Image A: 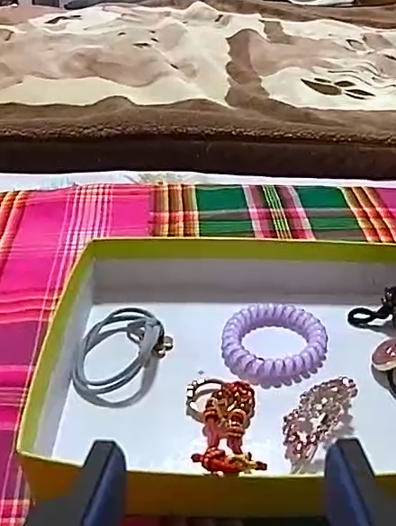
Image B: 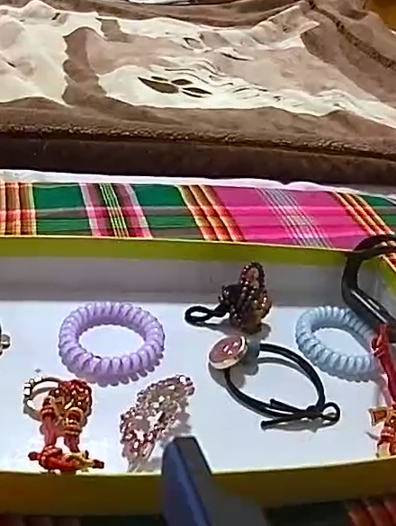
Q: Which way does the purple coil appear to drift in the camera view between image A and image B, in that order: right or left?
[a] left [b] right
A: [a] left
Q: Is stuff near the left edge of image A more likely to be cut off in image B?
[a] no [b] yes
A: [b] yes
